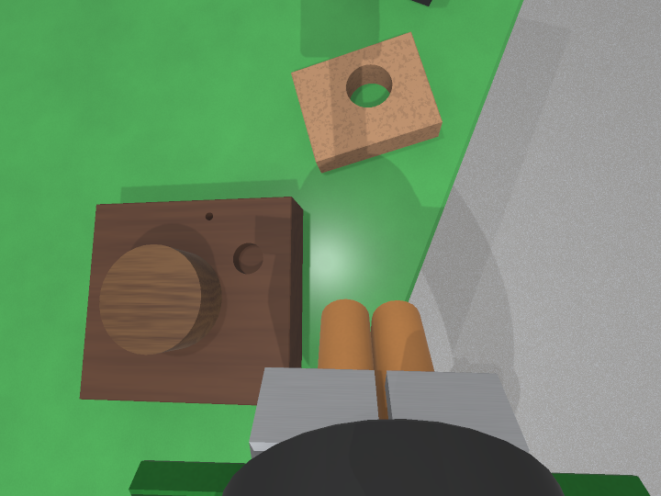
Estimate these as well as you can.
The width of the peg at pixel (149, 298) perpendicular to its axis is 2 in.
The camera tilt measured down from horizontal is 78 deg.
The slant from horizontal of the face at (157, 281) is 0 deg.
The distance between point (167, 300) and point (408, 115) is 6 in.
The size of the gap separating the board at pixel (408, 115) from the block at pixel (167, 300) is 1 in.
